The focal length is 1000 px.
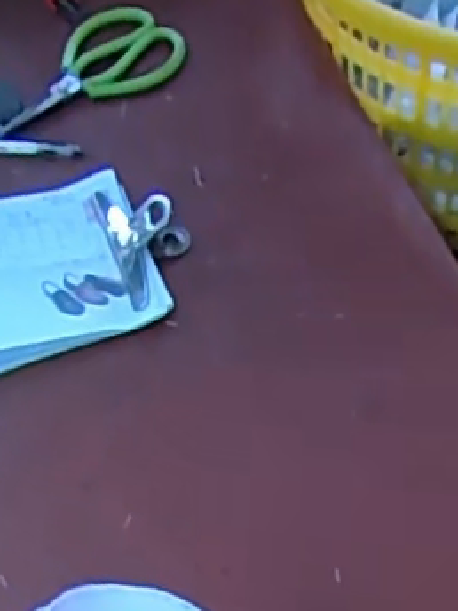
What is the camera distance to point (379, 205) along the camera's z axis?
82.5cm

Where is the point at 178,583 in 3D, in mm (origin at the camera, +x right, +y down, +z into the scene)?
(-32, 177, 625)

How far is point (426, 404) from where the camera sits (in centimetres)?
70.0

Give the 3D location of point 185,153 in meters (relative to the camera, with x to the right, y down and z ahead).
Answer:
(-0.037, -0.125, 0.849)

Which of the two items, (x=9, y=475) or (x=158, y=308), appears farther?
(x=158, y=308)

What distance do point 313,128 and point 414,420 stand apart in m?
0.309

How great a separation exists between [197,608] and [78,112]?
469 millimetres

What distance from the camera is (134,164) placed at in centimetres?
84.7

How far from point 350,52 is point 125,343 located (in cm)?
36.0

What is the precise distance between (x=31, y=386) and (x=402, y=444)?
26.3cm

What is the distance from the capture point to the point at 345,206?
2.712 ft

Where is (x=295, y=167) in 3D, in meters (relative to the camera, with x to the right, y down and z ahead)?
(0.055, -0.113, 0.856)

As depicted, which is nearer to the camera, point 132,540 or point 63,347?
point 132,540

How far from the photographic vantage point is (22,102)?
2.990 ft

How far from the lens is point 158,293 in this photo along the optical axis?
75.4 cm

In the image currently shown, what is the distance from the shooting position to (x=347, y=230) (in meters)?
0.807

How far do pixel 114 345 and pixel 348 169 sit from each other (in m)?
0.259

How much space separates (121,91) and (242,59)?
0.405 ft

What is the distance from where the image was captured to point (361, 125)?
35.82 inches

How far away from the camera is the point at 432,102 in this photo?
884 mm

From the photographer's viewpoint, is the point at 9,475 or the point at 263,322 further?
the point at 263,322
